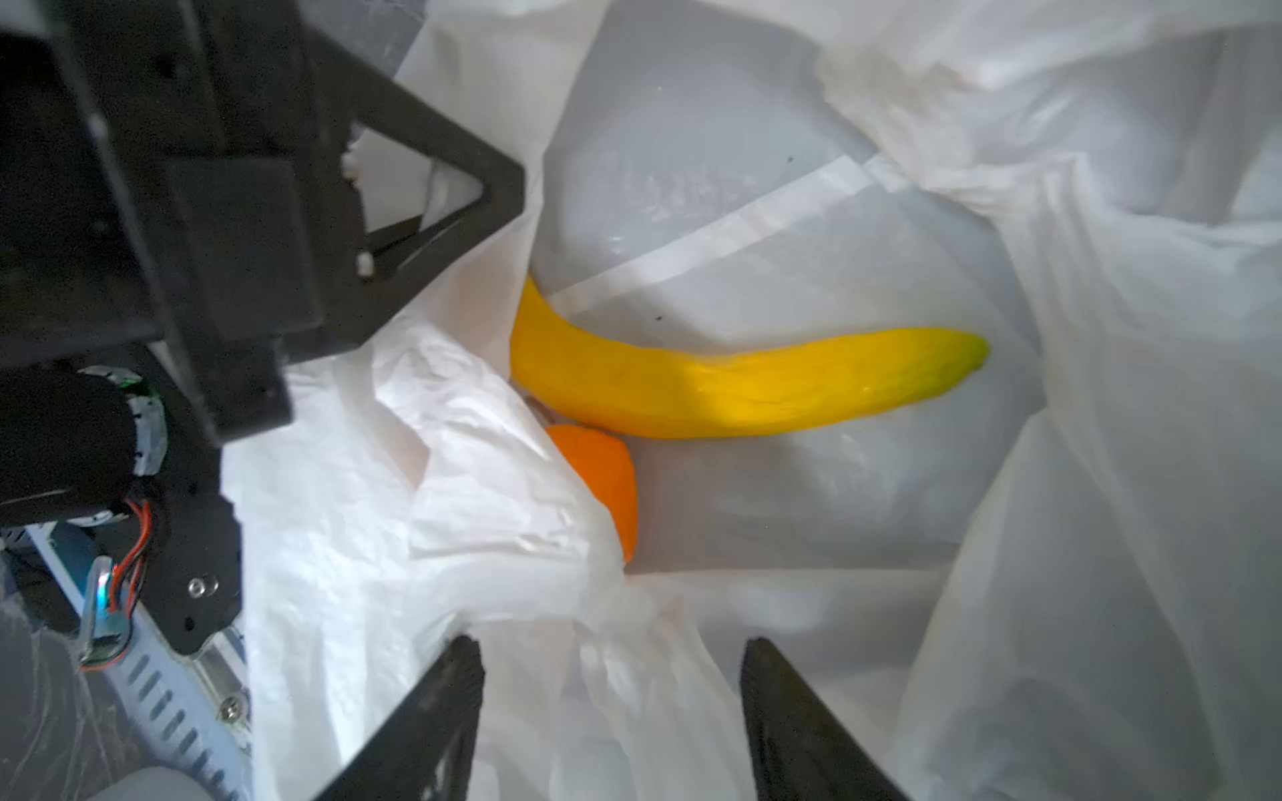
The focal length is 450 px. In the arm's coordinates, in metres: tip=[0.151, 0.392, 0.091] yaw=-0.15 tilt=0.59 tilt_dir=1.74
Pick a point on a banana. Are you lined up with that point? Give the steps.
Banana: at (729, 388)
Spot straight below the gripper: (652, 559)
Error right in the image ≈ 0.029 m
Error up in the image ≈ 0.059 m
Image right, in the arm's axes = (cos(yaw), sin(yaw)) = (cos(-0.15), sin(-0.15)) = (0.989, -0.149)
Image up, in the arm's axes = (-sin(yaw), cos(yaw)) = (0.149, 0.989)
Move = error right × image right + error up × image up = 0.029 × (0.989, -0.149) + 0.059 × (0.149, 0.989) = (0.037, 0.054) m
Goal = tip + move = (0.151, 0.392) + (0.037, 0.054) = (0.188, 0.446) m
Length of the move = √(0.037² + 0.054²) = 0.065 m
Lined up (within 0.02 m)? 0.065 ≥ 0.02, so no
